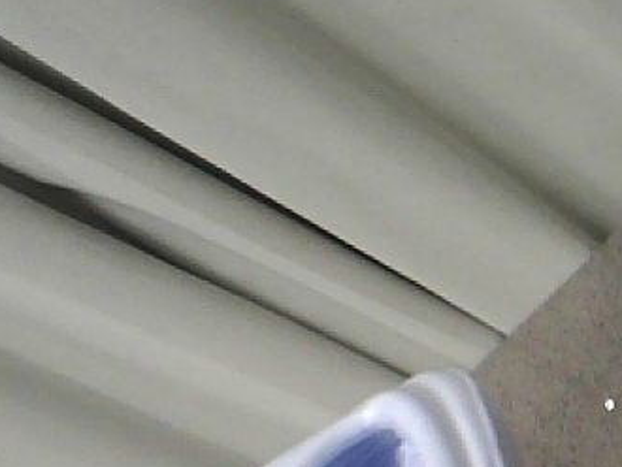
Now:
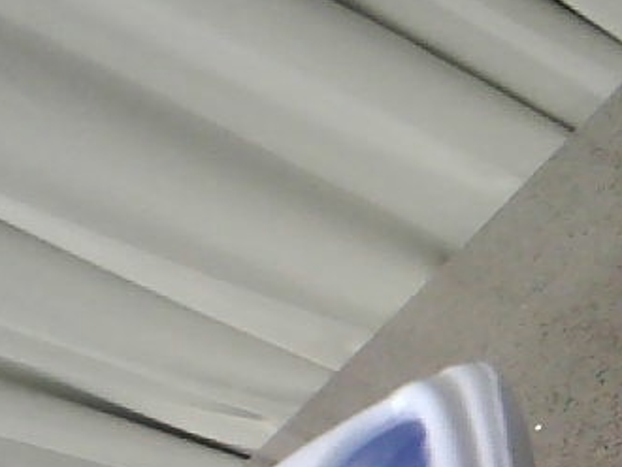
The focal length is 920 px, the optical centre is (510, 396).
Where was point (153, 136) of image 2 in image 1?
[29, 406]
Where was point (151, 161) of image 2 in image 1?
[25, 429]
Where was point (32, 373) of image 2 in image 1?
out of view
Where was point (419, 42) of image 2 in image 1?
[297, 321]
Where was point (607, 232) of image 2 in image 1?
out of view
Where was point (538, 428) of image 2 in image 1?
out of view
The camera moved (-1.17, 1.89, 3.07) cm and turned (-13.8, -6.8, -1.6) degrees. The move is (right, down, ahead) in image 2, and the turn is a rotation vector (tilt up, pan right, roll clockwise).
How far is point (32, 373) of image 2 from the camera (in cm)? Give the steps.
Match in image 1: out of view, so can't triangulate
Estimated depth ≈ 95.4 cm
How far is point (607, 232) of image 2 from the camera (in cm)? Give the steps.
Match in image 1: out of view, so can't triangulate
Estimated depth ≈ 55.4 cm
